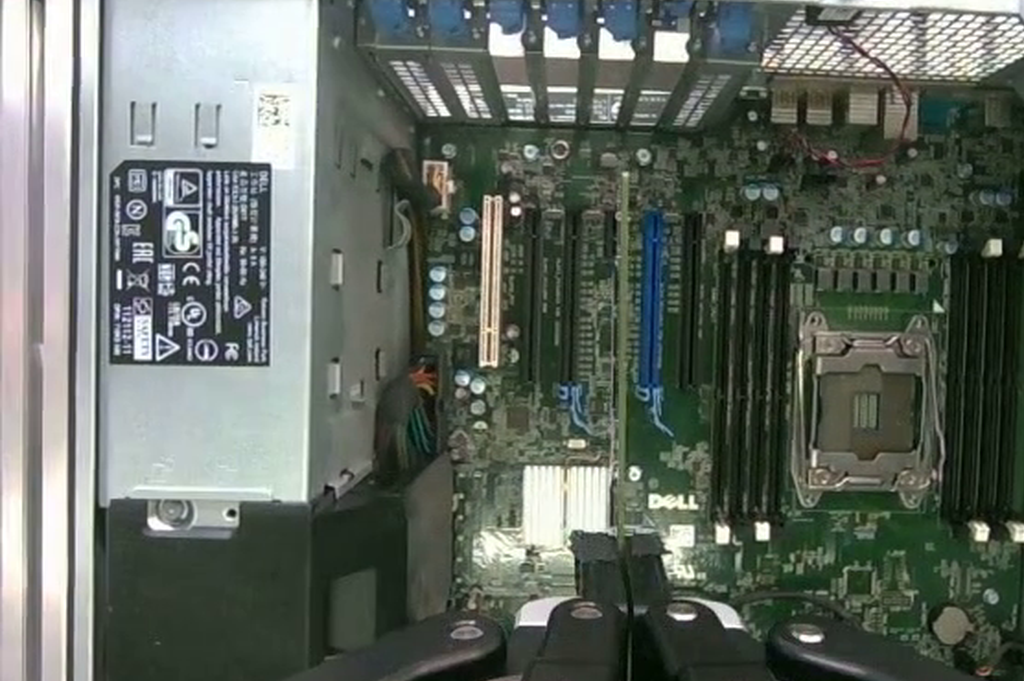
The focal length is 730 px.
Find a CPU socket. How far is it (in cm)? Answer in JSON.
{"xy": [866, 396], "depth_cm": 37.9}
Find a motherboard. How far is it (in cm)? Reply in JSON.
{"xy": [719, 341], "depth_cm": 37.6}
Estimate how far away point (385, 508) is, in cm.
25.5
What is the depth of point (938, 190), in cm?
38.1
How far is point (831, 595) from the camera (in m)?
0.38
